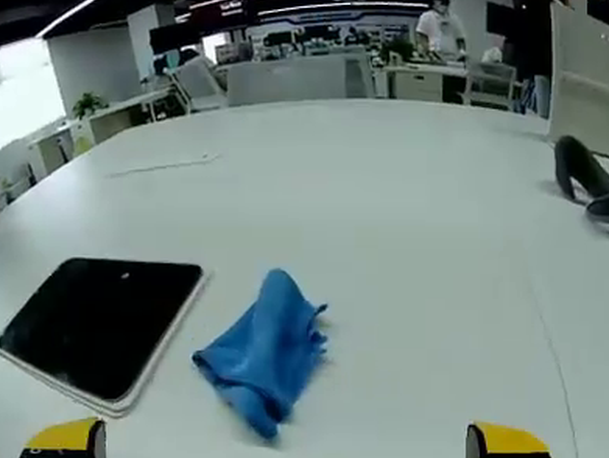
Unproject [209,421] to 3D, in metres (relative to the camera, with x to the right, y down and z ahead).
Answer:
(-0.059, 0.120, 0.175)

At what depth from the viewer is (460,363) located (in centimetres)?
20.0

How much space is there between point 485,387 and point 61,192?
0.852 meters

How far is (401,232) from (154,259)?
0.872 feet

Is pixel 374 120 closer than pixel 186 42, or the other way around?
pixel 374 120

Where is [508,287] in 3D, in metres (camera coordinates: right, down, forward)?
(0.190, 0.045, 0.258)

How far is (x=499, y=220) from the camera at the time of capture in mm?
354

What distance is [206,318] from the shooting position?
25.2 centimetres

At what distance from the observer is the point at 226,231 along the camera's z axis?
1.201 feet

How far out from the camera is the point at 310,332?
22.2cm

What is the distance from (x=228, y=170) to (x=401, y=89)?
8.207 feet

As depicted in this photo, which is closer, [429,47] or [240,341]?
[240,341]

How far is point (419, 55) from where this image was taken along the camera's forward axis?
2.802m

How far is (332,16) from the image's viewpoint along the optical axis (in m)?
4.713

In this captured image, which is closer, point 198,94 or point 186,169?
point 186,169

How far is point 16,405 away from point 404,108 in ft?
3.414

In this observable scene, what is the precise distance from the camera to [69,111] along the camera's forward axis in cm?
388.0

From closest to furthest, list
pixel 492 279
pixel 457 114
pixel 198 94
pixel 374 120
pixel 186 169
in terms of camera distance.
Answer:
pixel 492 279 → pixel 186 169 → pixel 374 120 → pixel 457 114 → pixel 198 94

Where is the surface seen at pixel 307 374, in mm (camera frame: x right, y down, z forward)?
(3, 95, 202)

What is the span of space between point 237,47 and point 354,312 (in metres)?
3.141

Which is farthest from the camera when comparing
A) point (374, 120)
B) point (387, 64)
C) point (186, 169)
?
point (387, 64)

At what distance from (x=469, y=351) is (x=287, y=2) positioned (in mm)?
6126

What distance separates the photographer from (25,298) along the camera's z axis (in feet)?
0.955
